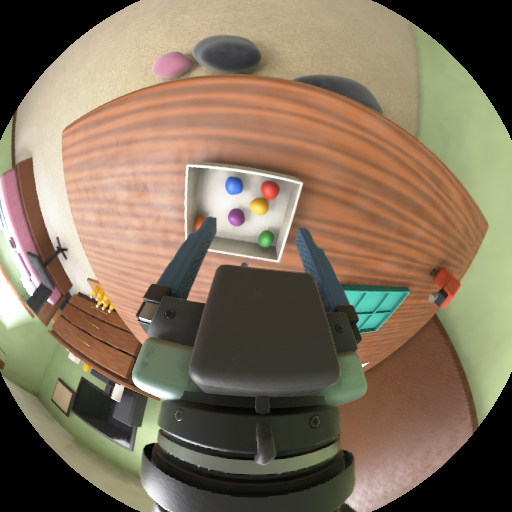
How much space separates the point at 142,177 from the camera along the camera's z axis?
0.195 m

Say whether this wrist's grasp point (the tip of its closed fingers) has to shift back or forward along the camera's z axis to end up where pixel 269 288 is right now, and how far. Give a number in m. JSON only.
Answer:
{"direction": "back", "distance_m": 0.122}

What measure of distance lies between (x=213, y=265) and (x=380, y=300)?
399 millimetres

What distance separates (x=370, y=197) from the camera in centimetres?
20.5

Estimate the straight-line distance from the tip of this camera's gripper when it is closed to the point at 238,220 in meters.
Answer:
0.054

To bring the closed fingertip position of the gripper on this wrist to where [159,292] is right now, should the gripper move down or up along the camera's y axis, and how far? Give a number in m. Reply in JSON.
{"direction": "down", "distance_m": 0.044}

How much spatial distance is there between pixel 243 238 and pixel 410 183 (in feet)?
0.990

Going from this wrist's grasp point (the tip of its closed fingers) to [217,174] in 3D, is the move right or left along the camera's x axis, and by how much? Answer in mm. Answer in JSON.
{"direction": "left", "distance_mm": 51}

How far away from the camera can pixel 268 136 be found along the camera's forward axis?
6.71 inches

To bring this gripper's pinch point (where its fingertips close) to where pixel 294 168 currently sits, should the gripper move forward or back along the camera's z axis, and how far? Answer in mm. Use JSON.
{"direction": "forward", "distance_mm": 26}

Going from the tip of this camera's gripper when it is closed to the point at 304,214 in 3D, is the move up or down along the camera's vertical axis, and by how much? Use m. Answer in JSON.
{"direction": "up", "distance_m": 0.032}

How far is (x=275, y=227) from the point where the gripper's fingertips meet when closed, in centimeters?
7.9

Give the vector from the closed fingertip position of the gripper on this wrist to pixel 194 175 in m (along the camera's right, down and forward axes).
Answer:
(-0.077, -0.073, 0.016)

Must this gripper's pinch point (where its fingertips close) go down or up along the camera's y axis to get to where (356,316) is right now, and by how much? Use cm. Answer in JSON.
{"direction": "down", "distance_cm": 5.9}

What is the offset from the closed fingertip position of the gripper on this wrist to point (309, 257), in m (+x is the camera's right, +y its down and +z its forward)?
(0.040, 0.028, -0.041)

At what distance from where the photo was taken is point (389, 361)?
2.208ft

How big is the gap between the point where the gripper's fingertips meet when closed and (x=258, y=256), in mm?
66

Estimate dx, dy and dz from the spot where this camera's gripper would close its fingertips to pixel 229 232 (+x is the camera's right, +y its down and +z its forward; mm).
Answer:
(-40, -8, 79)

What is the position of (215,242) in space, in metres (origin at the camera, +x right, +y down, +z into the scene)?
(-0.058, -0.019, 0.235)

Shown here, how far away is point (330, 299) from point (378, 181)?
221 millimetres
